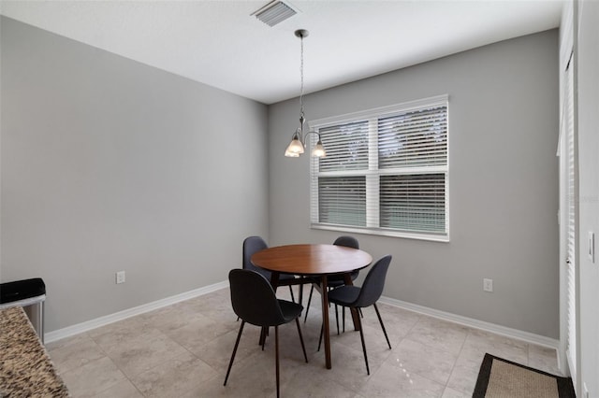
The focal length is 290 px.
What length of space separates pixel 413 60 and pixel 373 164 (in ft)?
3.94

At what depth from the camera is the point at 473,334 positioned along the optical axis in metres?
2.65

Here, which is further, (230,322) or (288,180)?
(288,180)

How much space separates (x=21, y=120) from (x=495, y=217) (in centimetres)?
427

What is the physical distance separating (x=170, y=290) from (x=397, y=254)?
8.90 ft

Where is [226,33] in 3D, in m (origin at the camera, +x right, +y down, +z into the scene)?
(-0.64, -1.47, 2.55)

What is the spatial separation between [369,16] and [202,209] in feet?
9.40

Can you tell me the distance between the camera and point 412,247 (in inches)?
127

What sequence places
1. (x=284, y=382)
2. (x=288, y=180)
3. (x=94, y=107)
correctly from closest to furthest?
(x=284, y=382) < (x=94, y=107) < (x=288, y=180)

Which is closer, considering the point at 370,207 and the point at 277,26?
the point at 277,26

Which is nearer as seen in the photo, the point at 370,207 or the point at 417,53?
the point at 417,53

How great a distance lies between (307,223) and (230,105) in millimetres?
2026

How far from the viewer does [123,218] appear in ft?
10.0

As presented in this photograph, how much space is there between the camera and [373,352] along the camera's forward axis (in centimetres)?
235

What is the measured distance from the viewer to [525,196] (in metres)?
2.55

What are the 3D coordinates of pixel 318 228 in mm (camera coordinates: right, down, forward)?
(270, 415, 4070)

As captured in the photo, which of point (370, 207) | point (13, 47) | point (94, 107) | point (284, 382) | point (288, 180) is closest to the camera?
point (284, 382)

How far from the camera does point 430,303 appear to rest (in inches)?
122

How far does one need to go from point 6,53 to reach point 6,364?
115 inches

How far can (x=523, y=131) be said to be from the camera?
255 cm

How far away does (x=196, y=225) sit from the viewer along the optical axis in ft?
12.3

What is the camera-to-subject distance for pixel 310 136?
416 cm

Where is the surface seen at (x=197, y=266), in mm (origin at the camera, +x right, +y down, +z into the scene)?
(-1331, 881, 3752)
